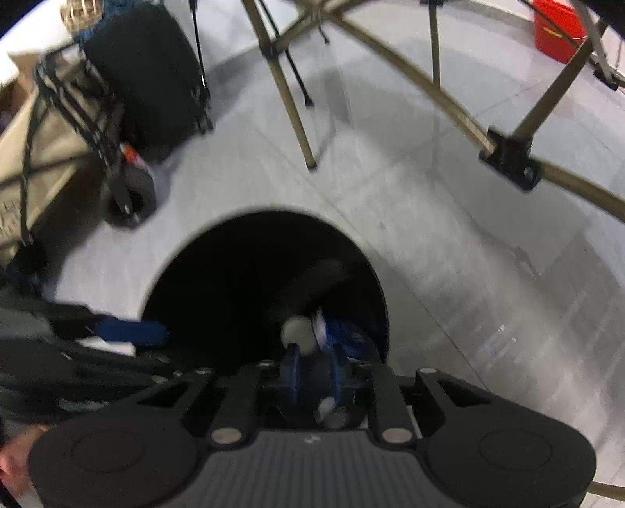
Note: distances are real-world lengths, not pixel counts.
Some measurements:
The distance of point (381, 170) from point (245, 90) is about 709 millimeters.
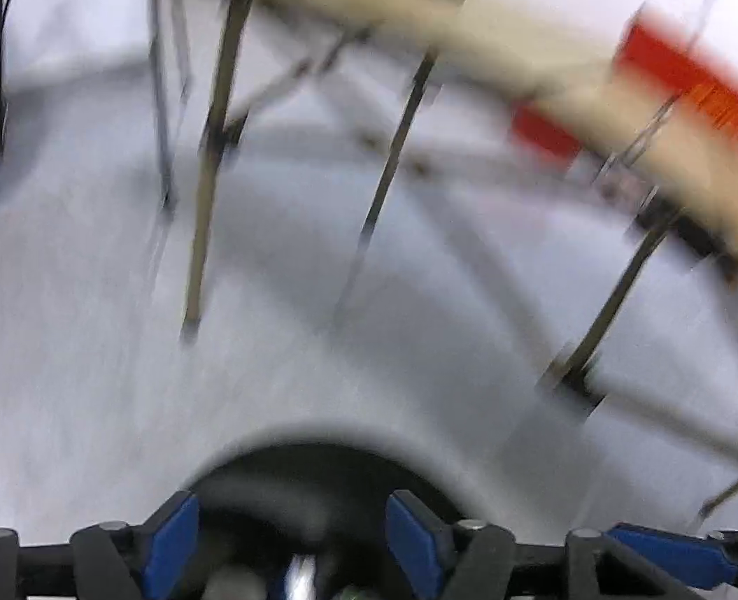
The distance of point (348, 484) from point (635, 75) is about 507 millimeters.
